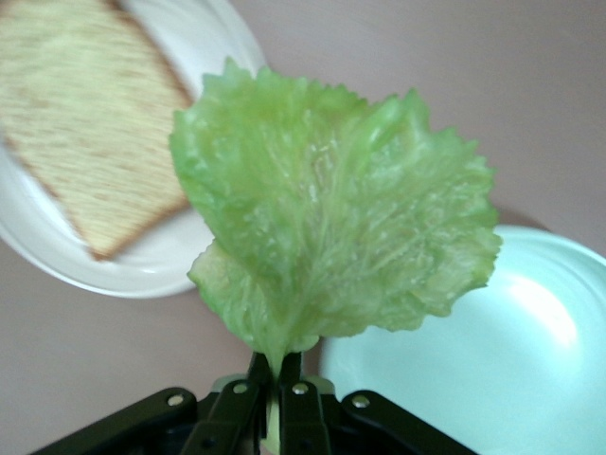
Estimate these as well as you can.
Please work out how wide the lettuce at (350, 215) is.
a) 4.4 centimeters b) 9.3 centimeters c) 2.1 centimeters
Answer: b) 9.3 centimeters
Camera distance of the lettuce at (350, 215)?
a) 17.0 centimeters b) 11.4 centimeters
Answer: b) 11.4 centimeters
